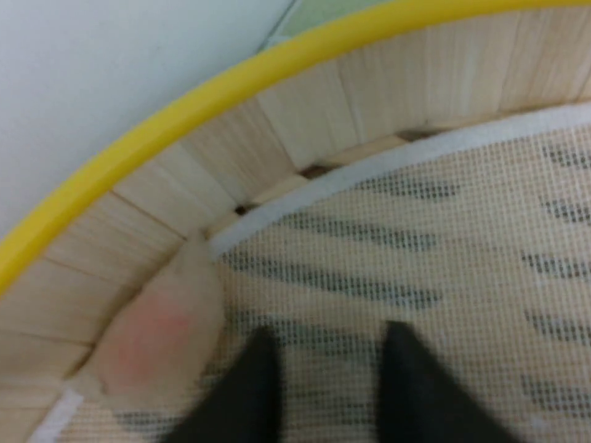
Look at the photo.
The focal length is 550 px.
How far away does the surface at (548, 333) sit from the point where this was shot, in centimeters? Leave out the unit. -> 11.7
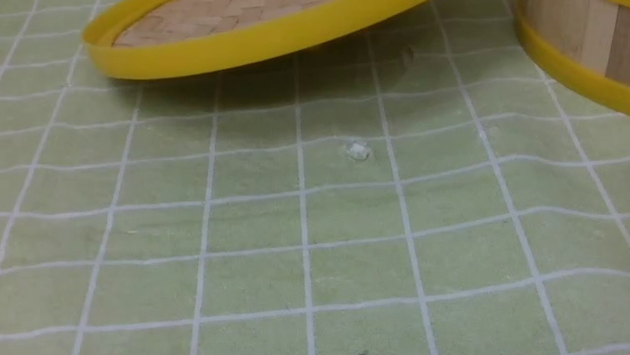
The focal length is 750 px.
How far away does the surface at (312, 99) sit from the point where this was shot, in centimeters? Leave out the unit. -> 44.3
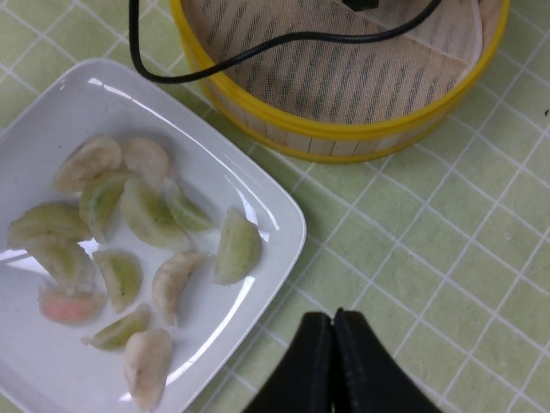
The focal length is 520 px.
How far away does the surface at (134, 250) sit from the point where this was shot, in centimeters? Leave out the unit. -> 40.7
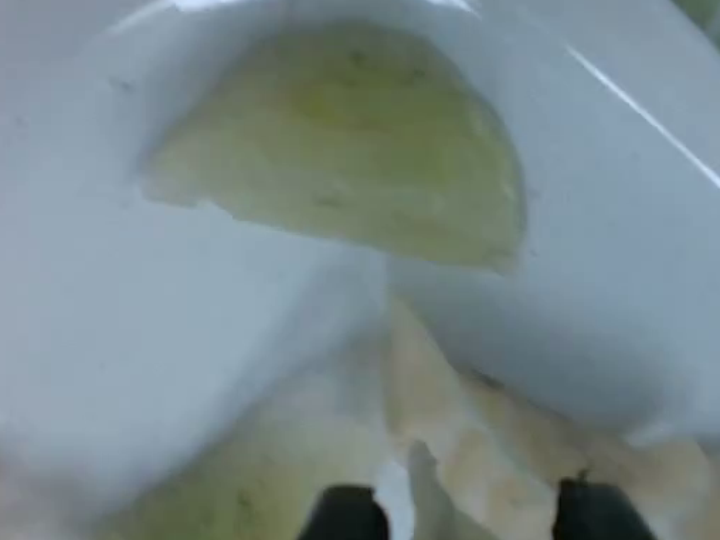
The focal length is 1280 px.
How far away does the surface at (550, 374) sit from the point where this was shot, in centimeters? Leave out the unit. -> 21.1
